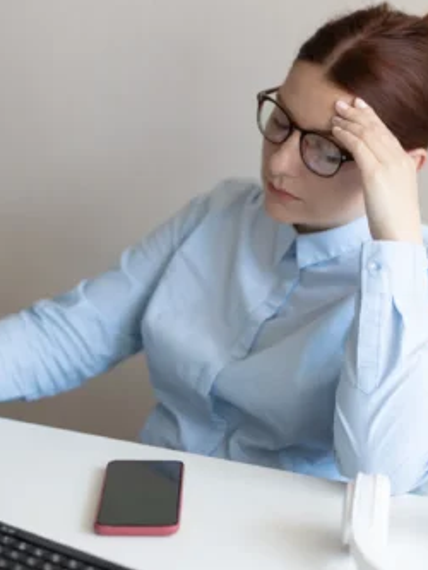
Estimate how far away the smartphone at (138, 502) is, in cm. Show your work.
Edges: (99, 498), (181, 498)
Actual size parallel to the image plane ≈ 8.8 cm
Size in the image = 181 − 99 = 82 px
Focal length ≈ 850 px
Distance = focal length × actual size / size in the image = 850 × 8.8 / 82 = 91.2 cm
